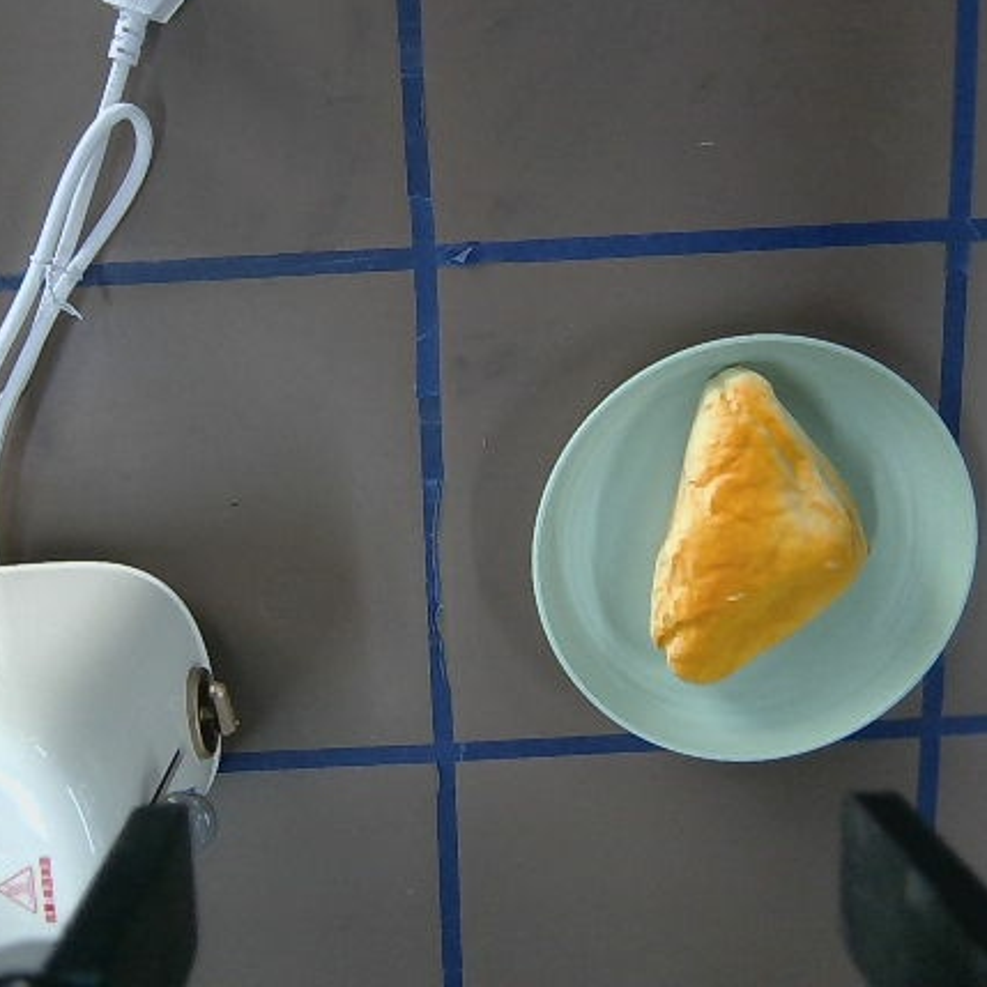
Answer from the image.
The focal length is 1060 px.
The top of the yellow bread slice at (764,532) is 5.3 cm above the table.
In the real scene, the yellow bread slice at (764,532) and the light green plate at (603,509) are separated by 7.4 cm, point to point.
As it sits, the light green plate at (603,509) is 2.3 cm tall.
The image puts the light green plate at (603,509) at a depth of 48.7 cm.
